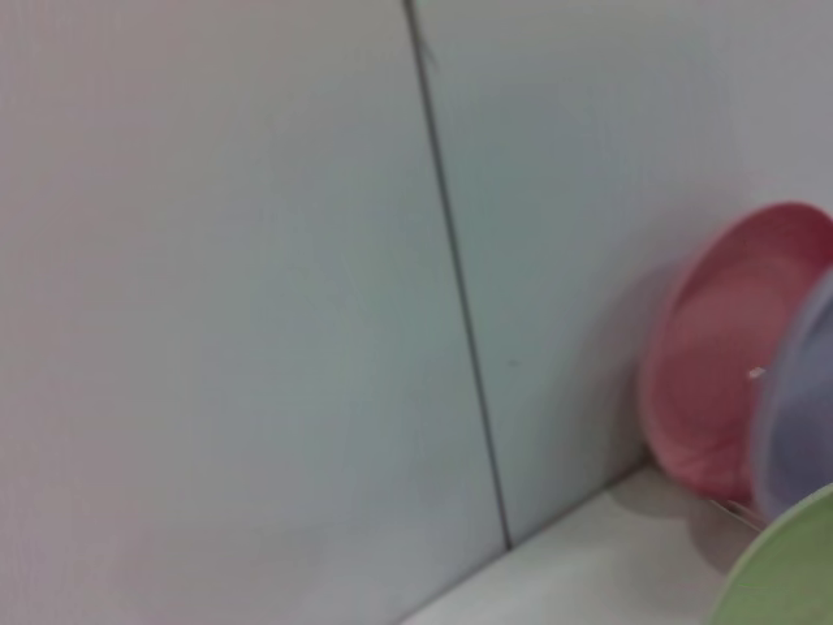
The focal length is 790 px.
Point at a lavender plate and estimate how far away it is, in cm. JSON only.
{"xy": [797, 405], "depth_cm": 44.0}
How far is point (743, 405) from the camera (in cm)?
54.9
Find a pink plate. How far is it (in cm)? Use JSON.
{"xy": [729, 353], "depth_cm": 53.2}
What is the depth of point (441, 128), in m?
0.40
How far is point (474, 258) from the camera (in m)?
0.44
